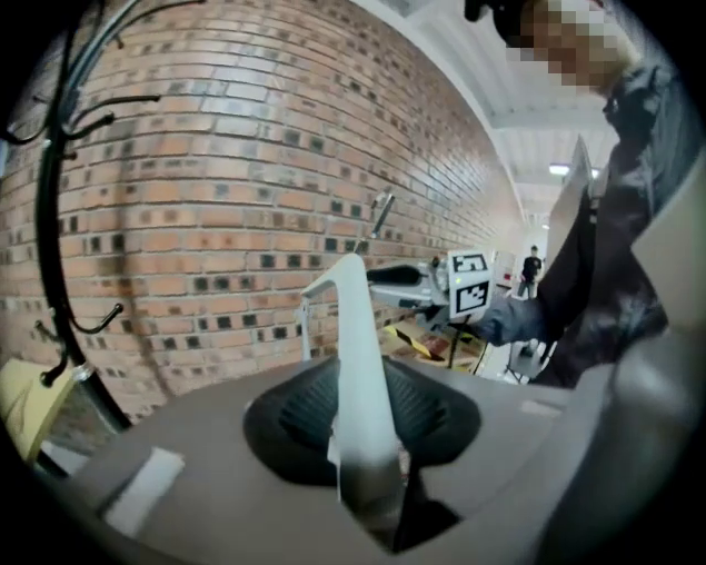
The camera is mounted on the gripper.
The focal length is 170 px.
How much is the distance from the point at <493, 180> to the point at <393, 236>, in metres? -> Around 1.587 metres.
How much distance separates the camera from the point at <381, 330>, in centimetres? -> Somewhere near 71.1 centimetres.
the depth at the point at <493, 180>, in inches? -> The point at <493, 180> sits about 47.4 inches away.
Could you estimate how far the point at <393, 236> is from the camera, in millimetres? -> Roughly 666 millimetres from the viewpoint.
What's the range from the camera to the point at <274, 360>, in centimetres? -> Maybe 53.7 centimetres.
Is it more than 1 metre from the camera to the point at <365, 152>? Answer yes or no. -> No.
